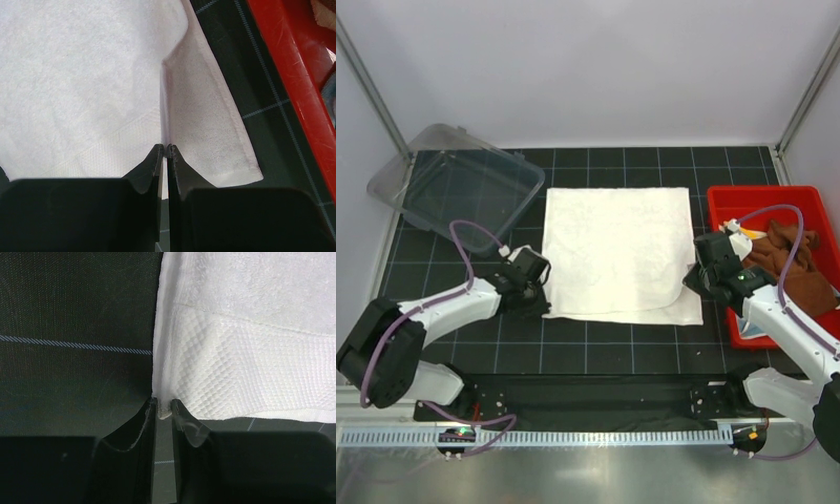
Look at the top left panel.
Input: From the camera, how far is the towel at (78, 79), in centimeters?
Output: It's about 25.5 centimeters away.
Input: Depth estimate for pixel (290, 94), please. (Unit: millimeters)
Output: Roughly 115 millimeters from the viewpoint.
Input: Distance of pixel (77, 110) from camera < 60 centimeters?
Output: Yep
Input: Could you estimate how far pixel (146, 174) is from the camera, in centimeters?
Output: The camera is 9.0 centimeters from pixel (146, 174).
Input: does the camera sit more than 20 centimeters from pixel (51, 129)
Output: Yep
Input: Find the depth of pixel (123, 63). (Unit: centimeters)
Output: I'd say 22.8 centimeters.
